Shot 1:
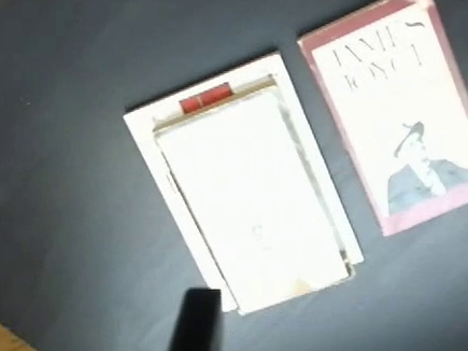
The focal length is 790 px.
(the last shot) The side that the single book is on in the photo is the right.
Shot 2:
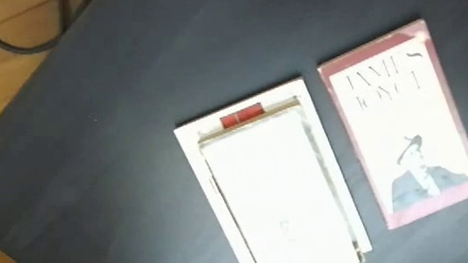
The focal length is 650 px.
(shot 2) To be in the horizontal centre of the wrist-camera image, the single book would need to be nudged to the left.
